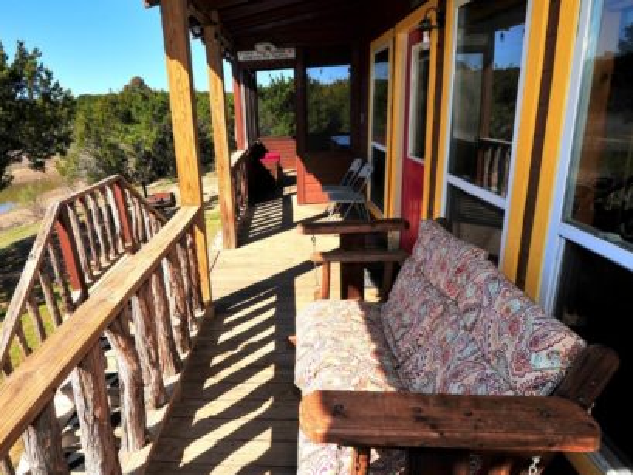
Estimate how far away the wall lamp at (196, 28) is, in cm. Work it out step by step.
Edges: (196, 15), (196, 38)
Actual size ~ 23.7 cm
Size in the image = 38 - 15 = 23 px
Focal length ~ 420 px
Depth = focal length * actual size / size in the image = 420 * 23.7 / 23 = 432.8 cm
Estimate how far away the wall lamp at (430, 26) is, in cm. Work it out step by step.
Edges: (443, 11), (420, 43)
Actual size ~ 26.3 cm
Size in the image = sqrt((443 - 420)**2 + (43 - 11)**2) = 39 px
Depth = focal length * actual size / size in the image = 420 * 26.3 / 39 = 283.2 cm
